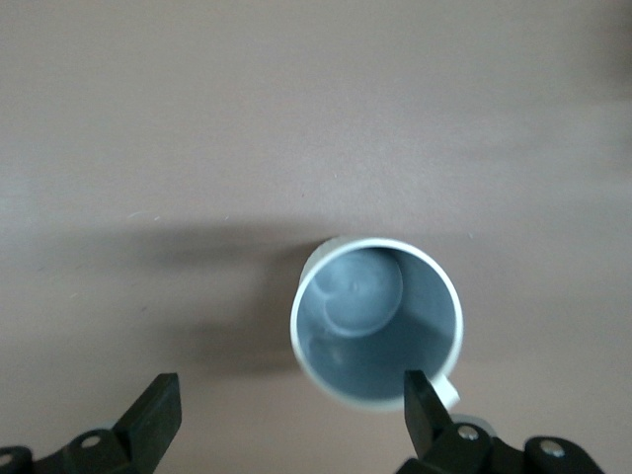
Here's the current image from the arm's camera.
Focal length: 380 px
Point to the cup, then give the depth in centimeters. [375, 321], 27.7 cm
How far off is the point at [284, 412] from the point at [513, 190] in centimeters? Number only. 23.3
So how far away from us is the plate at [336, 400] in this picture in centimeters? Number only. Not visible.
In three-dimensional space, how far apart are the point at [146, 410] and the point at [132, 316] in centimeters? Number only. 17.1
